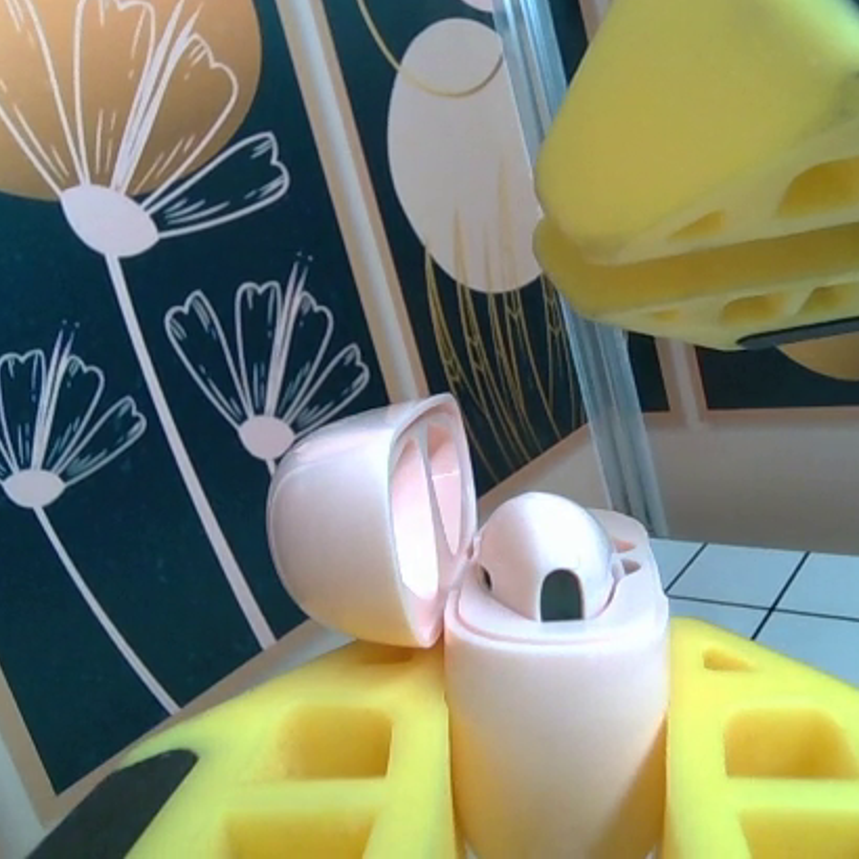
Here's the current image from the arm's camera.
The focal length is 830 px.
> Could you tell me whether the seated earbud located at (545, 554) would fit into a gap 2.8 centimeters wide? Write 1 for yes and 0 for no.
1
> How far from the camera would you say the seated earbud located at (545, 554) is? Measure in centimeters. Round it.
7 centimeters.
